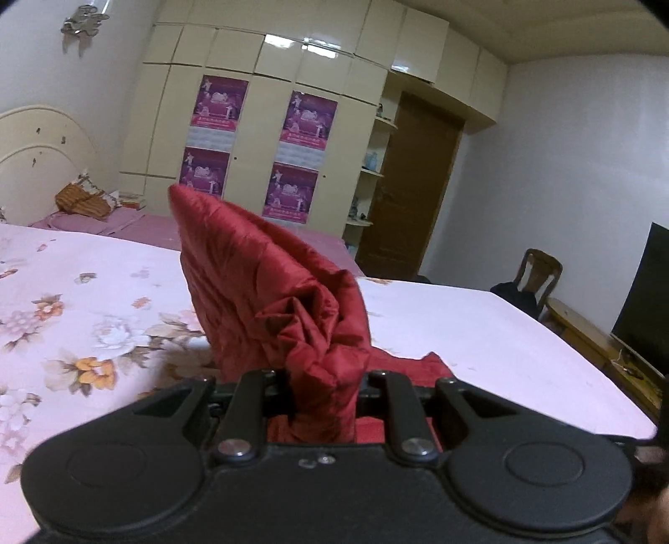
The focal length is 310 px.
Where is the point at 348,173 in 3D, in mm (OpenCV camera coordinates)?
(173, -931, 2552)

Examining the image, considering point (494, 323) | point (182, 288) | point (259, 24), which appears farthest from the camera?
point (259, 24)

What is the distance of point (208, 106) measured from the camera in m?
2.083

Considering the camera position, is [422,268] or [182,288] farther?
[422,268]

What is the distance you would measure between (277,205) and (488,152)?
85.87 inches

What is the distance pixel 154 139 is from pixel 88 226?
3.732 feet

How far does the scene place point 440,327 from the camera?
684 mm

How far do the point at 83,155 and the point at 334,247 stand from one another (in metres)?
1.821

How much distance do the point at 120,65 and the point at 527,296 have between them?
3465mm

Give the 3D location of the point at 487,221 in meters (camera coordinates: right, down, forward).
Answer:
(1.537, -0.603, 2.709)

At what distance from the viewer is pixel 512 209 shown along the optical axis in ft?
7.828

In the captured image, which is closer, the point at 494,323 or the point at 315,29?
the point at 494,323

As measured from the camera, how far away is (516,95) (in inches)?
88.54

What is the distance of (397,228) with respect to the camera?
3341 mm

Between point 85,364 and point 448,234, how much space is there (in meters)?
3.490

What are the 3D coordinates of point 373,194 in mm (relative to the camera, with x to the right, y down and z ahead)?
(470, -915, 3112)

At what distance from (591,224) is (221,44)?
3080mm

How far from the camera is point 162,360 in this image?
0.358 meters

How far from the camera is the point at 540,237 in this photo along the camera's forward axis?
6.799 ft

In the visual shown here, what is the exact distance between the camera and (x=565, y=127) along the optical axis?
1.736 meters

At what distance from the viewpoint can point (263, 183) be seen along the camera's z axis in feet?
8.040

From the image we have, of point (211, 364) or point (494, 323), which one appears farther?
point (494, 323)

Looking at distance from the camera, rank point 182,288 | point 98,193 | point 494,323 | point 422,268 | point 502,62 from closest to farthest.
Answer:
point 182,288 → point 494,323 → point 98,193 → point 502,62 → point 422,268
